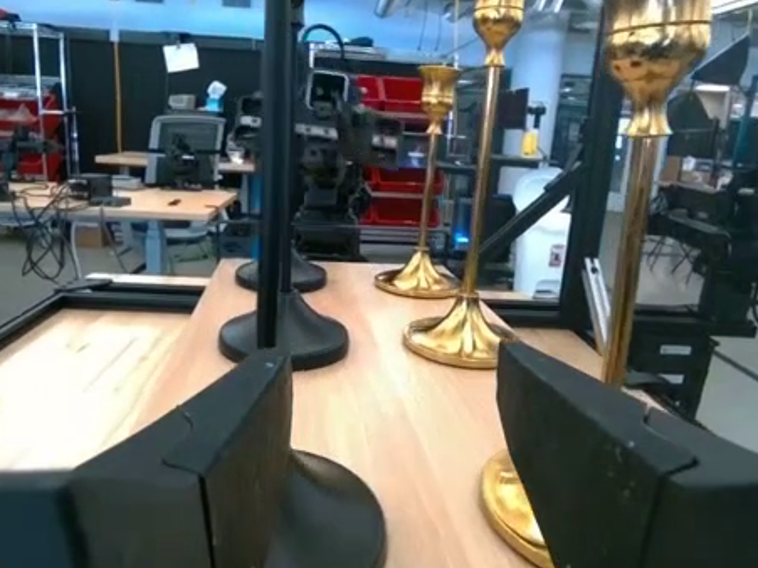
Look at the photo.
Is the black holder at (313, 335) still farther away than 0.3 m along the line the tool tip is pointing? nope
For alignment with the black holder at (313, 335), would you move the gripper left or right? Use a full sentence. From the hand's current position, the black holder at (313, 335) is to the left.
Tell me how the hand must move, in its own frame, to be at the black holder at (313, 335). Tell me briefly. Move 0.029 m left, 0.068 m down and 0.152 m forward.
